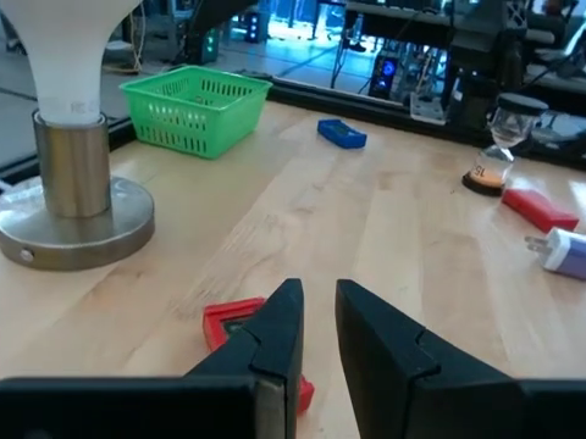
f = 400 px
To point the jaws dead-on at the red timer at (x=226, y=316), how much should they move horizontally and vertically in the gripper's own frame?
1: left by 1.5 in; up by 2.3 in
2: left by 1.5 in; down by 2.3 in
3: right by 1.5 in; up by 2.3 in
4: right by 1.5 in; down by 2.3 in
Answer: 2
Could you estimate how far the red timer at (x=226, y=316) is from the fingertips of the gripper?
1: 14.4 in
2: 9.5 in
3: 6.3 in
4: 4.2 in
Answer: 4
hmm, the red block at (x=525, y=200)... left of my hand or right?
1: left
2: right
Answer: 2
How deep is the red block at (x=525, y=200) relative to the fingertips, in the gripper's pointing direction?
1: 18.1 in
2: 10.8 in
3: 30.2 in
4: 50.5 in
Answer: 2
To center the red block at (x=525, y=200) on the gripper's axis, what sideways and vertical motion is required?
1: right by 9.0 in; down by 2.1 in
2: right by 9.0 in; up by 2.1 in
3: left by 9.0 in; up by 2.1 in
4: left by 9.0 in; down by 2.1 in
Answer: 1
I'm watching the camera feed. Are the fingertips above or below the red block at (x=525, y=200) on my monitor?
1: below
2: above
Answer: 1
